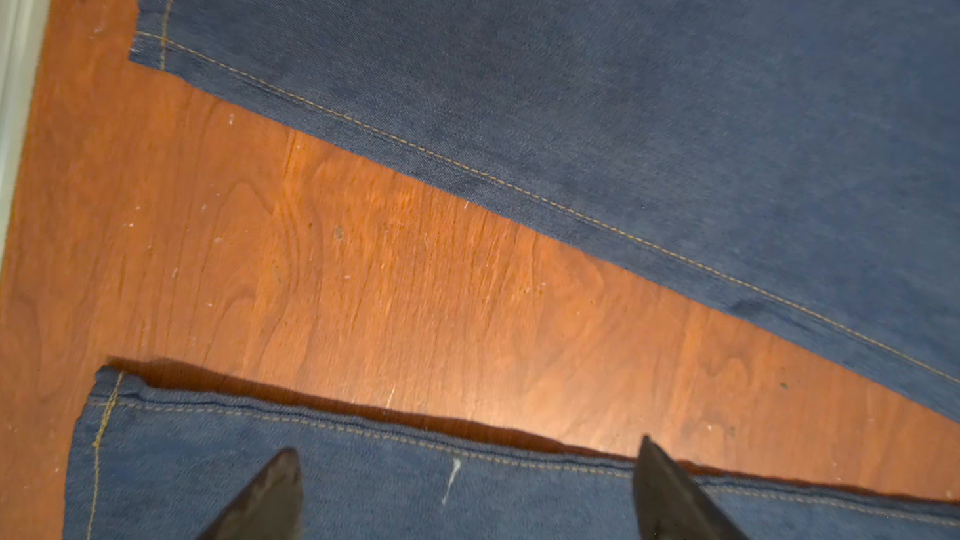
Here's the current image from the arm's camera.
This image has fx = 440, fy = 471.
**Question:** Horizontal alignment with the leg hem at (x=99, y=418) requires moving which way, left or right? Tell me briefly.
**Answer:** Left.

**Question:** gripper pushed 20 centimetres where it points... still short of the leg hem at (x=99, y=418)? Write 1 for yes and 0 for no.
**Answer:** 0

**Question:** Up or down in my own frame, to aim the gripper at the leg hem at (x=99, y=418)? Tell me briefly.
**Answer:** Shift down.

